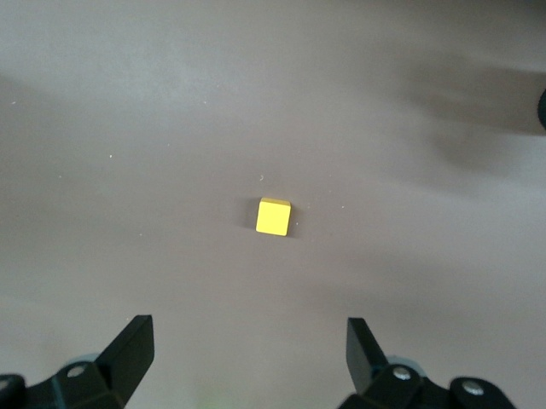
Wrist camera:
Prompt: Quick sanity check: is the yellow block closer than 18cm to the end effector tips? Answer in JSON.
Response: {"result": false}

